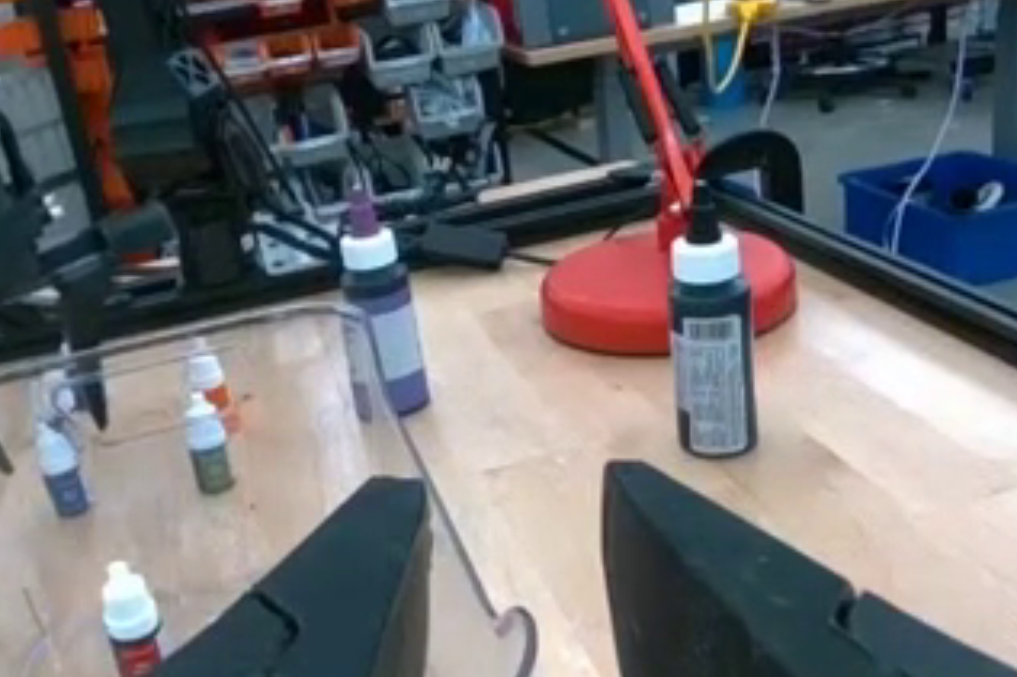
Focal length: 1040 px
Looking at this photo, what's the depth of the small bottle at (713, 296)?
439 millimetres
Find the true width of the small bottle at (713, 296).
33 millimetres
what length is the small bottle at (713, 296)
117 millimetres
